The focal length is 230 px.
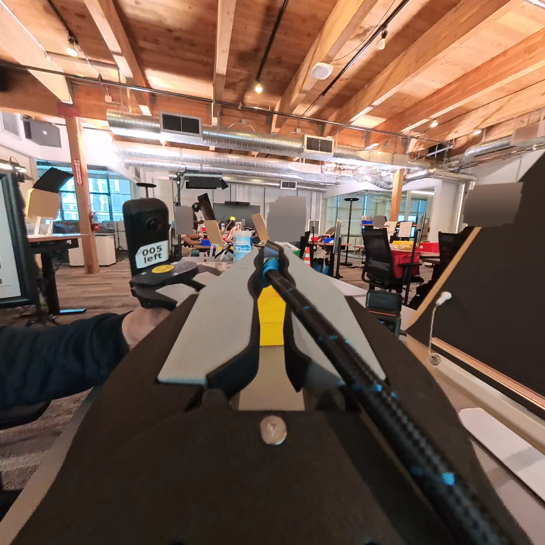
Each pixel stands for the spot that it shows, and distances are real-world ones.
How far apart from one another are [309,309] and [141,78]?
5132mm

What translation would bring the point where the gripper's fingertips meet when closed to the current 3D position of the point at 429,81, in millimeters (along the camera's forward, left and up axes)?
(3585, -2573, 3115)

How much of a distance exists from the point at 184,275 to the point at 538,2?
3612mm

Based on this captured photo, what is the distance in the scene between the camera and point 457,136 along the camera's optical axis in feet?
15.78

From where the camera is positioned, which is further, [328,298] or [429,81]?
[429,81]

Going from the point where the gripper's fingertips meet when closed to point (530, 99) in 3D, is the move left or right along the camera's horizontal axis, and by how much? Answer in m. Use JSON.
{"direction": "right", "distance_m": 4.249}

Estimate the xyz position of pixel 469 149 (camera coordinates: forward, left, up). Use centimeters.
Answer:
(482.0, -416.2, 260.0)

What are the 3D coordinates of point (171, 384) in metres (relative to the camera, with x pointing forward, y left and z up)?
(0.063, 0.028, -0.031)

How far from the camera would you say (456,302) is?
27.4 centimetres

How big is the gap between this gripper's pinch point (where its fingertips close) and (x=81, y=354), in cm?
28.1

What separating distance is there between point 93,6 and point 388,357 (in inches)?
149.84

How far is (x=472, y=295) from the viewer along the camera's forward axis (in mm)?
262

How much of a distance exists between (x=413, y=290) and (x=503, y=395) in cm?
378.8

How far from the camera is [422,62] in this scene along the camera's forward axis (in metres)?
2.91

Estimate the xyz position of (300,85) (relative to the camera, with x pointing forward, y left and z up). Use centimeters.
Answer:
(347.8, -42.5, 284.3)

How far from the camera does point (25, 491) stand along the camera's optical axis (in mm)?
195

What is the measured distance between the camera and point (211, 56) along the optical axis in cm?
331.9

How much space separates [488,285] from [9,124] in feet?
23.11

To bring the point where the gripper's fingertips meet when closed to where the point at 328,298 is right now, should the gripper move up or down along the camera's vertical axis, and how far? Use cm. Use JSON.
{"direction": "down", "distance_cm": 2.5}

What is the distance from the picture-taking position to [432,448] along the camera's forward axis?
0.159ft

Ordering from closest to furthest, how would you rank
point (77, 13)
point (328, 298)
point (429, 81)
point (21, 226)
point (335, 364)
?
point (335, 364) → point (328, 298) → point (21, 226) → point (77, 13) → point (429, 81)

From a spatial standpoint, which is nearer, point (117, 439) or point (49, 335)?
point (117, 439)

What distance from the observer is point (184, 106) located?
4529 mm

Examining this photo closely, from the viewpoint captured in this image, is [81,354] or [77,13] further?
[77,13]

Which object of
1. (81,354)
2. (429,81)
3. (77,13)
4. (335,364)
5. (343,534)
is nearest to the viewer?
(343,534)

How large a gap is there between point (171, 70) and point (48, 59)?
169.3cm

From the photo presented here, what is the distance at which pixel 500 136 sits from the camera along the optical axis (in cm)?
460.7
